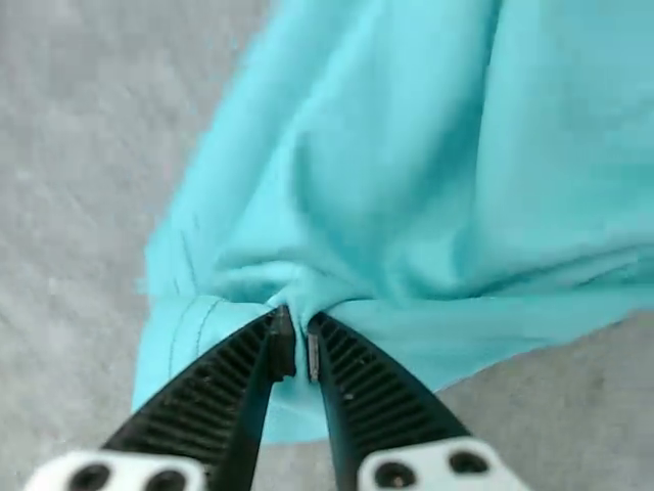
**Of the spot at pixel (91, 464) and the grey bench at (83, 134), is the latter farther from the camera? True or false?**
True.

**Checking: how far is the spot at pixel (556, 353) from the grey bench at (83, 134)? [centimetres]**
20.4 centimeters.

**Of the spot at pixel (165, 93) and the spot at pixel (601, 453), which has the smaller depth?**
The spot at pixel (165, 93).

